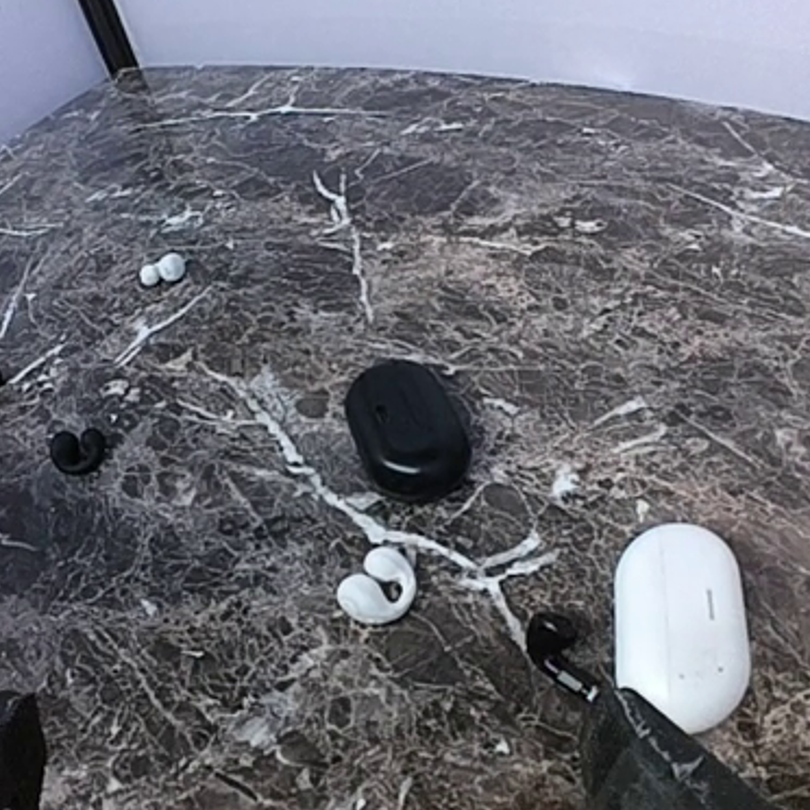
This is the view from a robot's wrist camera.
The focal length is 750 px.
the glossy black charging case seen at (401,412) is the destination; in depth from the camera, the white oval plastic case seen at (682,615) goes farther
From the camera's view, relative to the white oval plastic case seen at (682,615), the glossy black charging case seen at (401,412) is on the left.
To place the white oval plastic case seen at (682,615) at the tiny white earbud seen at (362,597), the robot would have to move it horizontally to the left in the image.
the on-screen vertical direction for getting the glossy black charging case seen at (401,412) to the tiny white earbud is down
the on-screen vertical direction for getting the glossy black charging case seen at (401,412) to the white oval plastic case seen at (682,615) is down
